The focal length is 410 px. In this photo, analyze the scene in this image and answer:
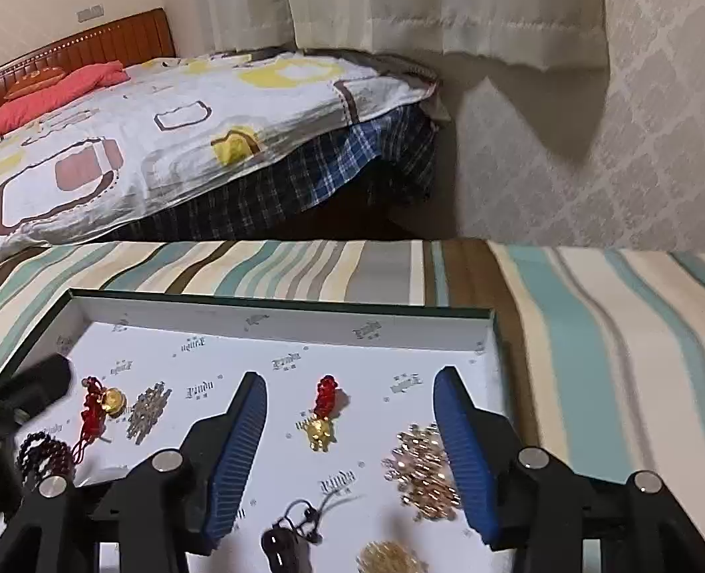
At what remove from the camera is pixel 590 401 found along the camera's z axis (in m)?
0.20

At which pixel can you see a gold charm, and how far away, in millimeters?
(320, 424), 212 millimeters

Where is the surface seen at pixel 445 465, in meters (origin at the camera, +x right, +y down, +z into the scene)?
(0.047, 0.090, 0.188)

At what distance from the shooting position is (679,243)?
53.2cm

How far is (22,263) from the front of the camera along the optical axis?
40.5 centimetres

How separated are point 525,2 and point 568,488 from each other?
0.66 metres

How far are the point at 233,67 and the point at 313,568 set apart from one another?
4.043ft

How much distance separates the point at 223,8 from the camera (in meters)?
1.09

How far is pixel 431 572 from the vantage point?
14.7cm

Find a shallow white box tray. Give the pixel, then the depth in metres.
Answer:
[294,308], 0.251 metres

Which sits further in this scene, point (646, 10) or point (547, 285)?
point (646, 10)

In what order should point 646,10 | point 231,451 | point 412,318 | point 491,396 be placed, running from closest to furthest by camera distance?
point 231,451, point 491,396, point 412,318, point 646,10

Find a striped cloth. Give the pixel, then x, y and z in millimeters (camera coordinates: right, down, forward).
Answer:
(660,358), at (210, 50, 216)

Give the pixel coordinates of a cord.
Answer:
[287,548]

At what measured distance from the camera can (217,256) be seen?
0.39 meters

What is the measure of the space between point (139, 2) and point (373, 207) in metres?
2.27

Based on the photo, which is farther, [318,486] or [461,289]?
[461,289]

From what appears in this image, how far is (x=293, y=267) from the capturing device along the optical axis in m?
0.35

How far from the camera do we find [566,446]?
0.611ft

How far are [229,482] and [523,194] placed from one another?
83.2cm

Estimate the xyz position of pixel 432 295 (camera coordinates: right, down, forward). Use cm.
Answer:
(5.7, 0.6, 28.6)
